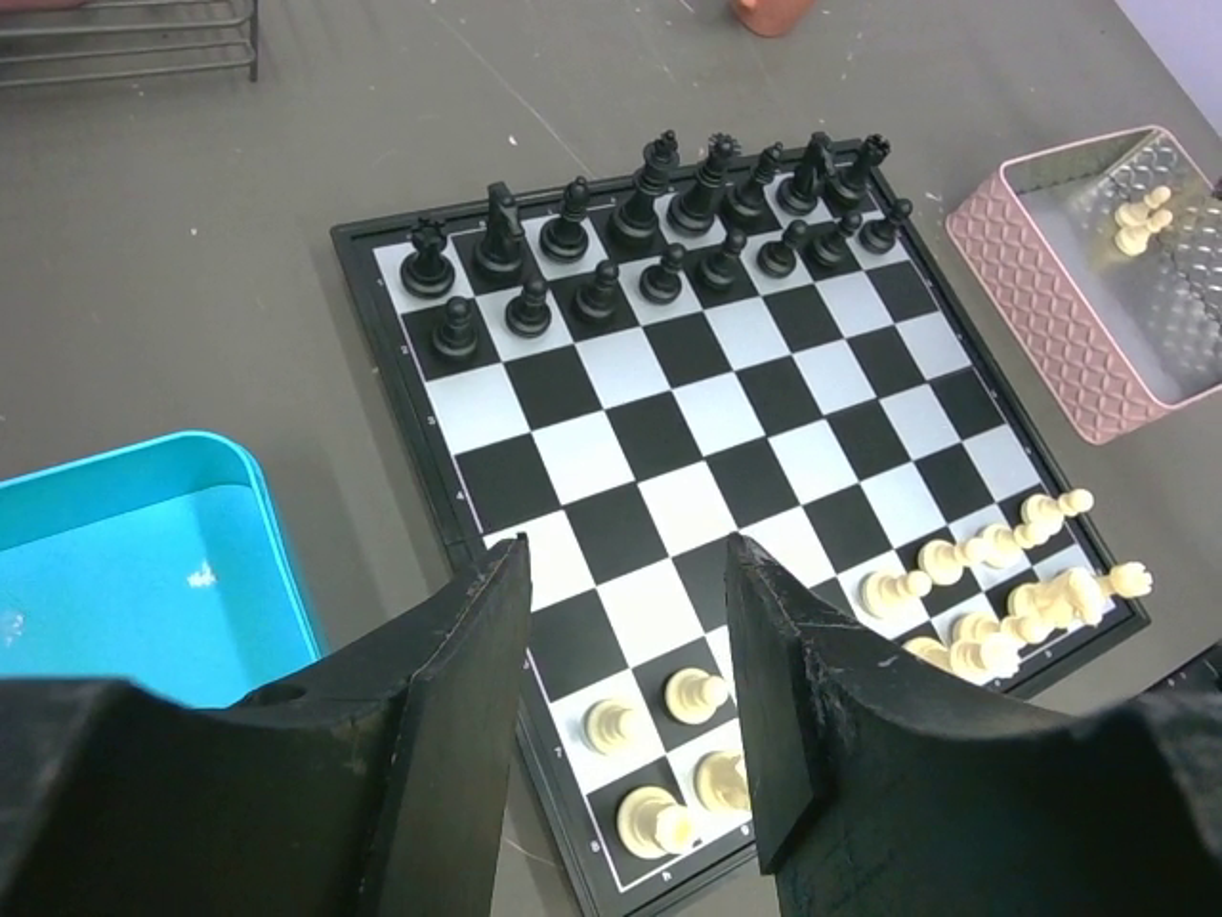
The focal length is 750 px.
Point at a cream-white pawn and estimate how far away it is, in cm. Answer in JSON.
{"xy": [655, 826], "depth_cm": 25.0}
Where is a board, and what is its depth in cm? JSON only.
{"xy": [829, 415], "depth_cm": 36.9}
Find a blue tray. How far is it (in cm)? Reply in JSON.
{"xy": [146, 568], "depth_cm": 28.2}
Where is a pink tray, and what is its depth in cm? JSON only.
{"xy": [1089, 333], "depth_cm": 41.3}
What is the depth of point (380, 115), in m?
0.392
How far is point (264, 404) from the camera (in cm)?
32.0
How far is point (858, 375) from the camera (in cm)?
38.4
